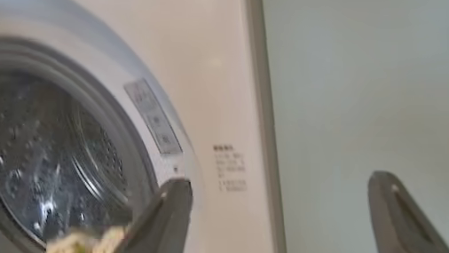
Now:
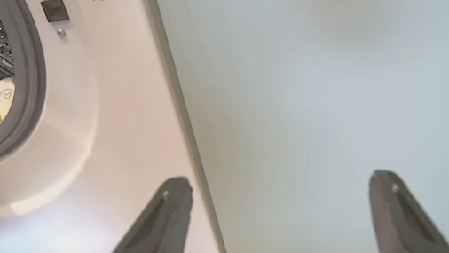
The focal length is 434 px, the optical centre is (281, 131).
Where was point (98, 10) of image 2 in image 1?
[223, 198]
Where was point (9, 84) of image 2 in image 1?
[119, 232]
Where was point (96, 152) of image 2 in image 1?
out of view
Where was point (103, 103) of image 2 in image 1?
out of view
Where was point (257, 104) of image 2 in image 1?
out of view
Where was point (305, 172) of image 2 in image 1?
out of view
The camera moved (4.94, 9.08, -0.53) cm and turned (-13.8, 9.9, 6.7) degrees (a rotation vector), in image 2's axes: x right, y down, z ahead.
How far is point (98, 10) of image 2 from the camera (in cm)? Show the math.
Same point in image 1: (223, 198)
Lens distortion: small
With the camera's turn undone = (223, 198) rotated by (13.8, -9.9, -6.7) degrees = (147, 104)
Disparity in y = 104 - 10 = 94 px
Pixels from centre = 104 - 131 = -27 px
Depth = (focal length * move down - pixels from centre * move ahead) / disparity = (434 * 9.08 - (-27) * (-0.53)) / 94 = (3940.72 - 14.31) / 94 = 3926.41 / 94 = 41.8 cm
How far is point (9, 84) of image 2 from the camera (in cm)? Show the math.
Same point in image 1: (119, 232)
Lens distortion: small
With the camera's turn undone = (119, 232) rotated by (13.8, -9.9, -6.7) degrees = (42, 153)
Disparity in y = 153 - 84 = 69 px
Pixels from centre = 153 - 131 = 22 px
Depth = (focal length * move down - pixels from centre * move ahead) / disparity = (434 * 9.08 - 22 * (-0.53)) / 69 = (3940.72 - (-11.66)) / 69 = 3952.38 / 69 = 57.3 cm
